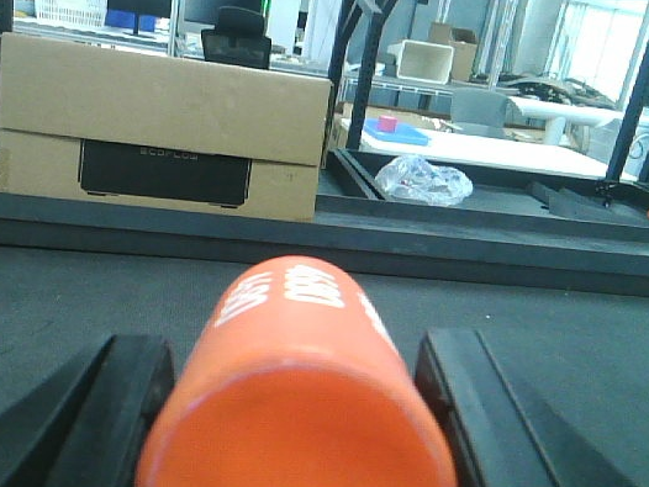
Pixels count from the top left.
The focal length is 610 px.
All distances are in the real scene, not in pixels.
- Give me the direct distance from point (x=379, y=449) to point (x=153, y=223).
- Approximately 82.2 centimetres
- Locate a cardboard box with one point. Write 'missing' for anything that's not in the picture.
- (x=156, y=131)
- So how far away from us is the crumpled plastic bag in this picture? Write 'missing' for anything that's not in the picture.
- Approximately 170.2 centimetres
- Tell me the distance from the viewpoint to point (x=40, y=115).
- Approximately 80.7 centimetres
